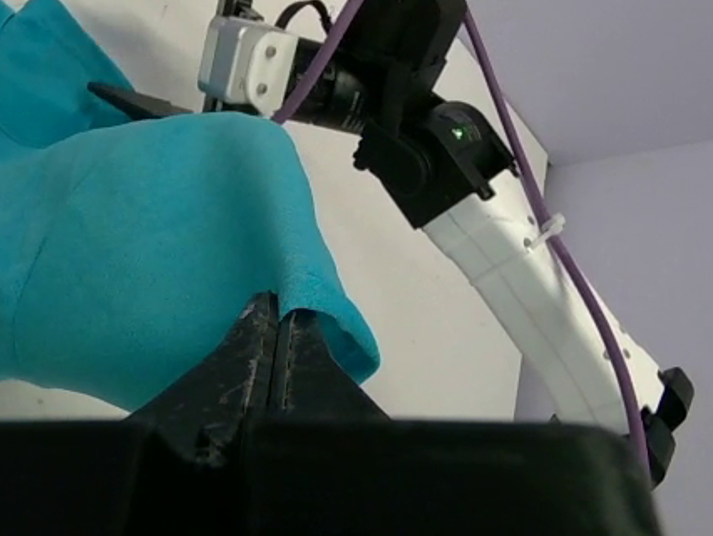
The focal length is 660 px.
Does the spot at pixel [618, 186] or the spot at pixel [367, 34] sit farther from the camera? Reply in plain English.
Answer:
The spot at pixel [618, 186], by depth.
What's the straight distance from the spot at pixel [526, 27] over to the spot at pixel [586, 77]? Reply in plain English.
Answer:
Around 132 mm, point to point.
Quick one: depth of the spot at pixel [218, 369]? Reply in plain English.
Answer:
The spot at pixel [218, 369] sits about 98 mm away.
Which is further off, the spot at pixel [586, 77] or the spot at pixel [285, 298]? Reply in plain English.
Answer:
I'd go with the spot at pixel [586, 77].
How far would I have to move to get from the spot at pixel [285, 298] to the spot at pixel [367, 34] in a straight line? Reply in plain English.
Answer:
~311 mm
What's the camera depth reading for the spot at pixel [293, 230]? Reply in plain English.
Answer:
Somewhere near 161 mm.
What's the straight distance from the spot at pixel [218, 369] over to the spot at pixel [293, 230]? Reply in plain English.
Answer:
roughly 68 mm
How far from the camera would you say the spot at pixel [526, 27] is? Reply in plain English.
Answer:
The camera is 909 mm from the spot at pixel [526, 27].
